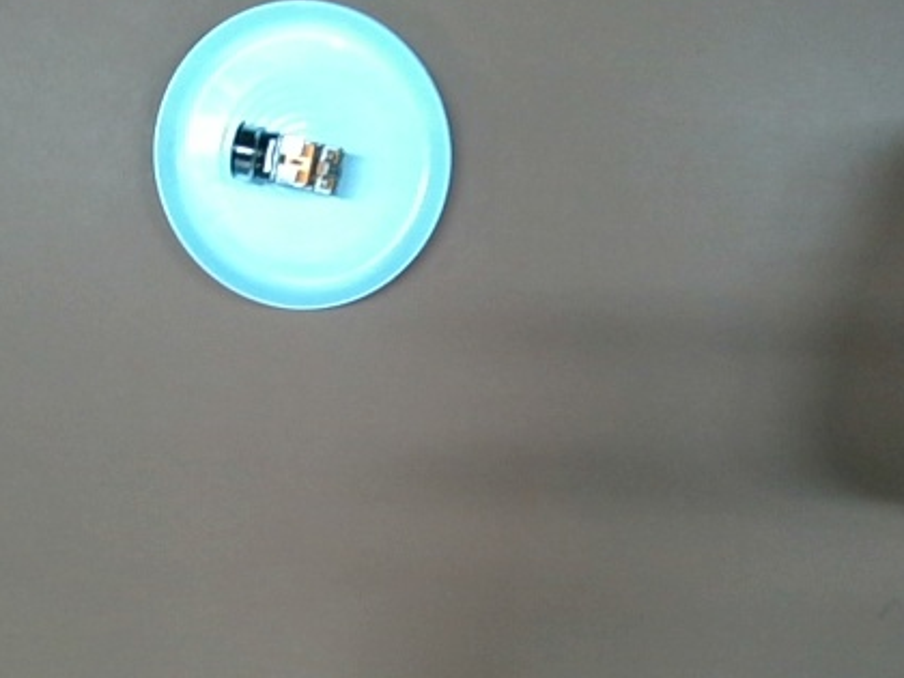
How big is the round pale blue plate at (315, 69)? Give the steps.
Real size ≈ 18.6 cm
Edges: (302, 1), (302, 308)
Size in the image = 308 - 1 = 307 px
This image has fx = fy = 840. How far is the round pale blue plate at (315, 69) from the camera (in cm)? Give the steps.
Depth = focal length * real size / size in the image = 840 * 18.6 / 307 = 50.9 cm
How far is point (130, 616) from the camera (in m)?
0.618
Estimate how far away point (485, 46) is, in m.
0.519
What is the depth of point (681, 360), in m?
0.567
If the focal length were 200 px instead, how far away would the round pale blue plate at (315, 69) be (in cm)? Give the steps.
Depth = focal length * real size / size in the image = 200 * 18.6 / 307 = 12.1 cm
